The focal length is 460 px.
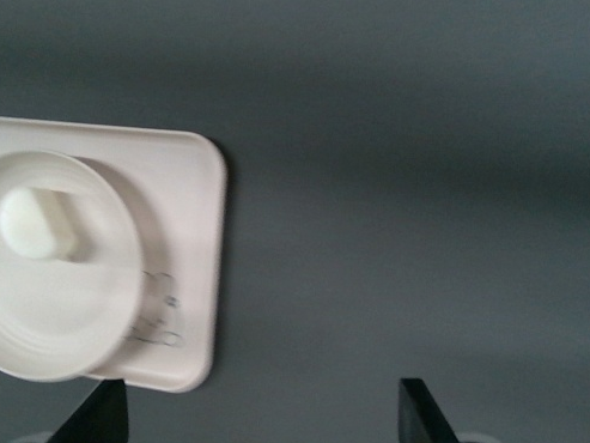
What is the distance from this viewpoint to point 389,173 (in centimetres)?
36.9

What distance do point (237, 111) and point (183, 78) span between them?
0.06 meters

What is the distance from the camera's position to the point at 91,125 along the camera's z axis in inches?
15.44

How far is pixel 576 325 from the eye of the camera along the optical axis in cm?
35.6

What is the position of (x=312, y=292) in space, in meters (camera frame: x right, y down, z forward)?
(0.015, 0.059, 0.383)

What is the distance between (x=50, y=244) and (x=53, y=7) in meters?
0.21

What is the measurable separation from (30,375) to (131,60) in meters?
0.29

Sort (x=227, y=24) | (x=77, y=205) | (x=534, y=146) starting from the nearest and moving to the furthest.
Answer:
(x=534, y=146), (x=227, y=24), (x=77, y=205)

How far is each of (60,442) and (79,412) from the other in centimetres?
1.1

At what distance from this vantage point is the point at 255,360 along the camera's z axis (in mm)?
393

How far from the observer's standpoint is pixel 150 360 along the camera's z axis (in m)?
0.40

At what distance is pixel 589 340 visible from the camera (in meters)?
0.36

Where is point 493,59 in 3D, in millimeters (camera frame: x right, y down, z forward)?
(150, -123, 354)

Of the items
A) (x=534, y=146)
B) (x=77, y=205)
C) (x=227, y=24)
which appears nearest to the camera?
(x=534, y=146)

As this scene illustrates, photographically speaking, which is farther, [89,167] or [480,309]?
[89,167]

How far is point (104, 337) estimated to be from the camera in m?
0.41

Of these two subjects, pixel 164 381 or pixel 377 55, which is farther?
pixel 164 381

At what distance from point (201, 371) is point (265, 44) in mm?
278

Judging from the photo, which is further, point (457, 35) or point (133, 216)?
point (133, 216)

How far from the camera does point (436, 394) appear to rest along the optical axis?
374 millimetres

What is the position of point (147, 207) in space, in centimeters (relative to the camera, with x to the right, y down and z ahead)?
(-12.7, -1.2, 39.6)

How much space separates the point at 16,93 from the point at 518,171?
1.415ft

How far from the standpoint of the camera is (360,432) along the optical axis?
0.38 meters
